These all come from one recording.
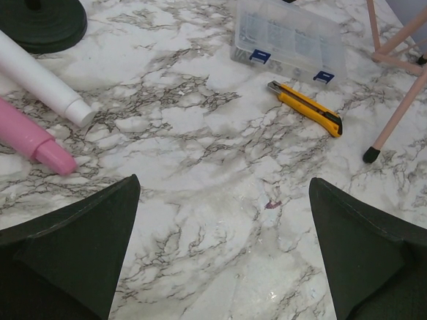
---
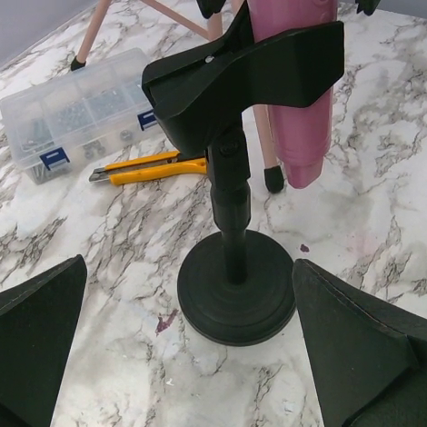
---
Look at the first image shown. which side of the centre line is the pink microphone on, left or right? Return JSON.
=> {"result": "left"}
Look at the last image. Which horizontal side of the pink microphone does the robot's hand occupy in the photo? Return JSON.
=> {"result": "left"}
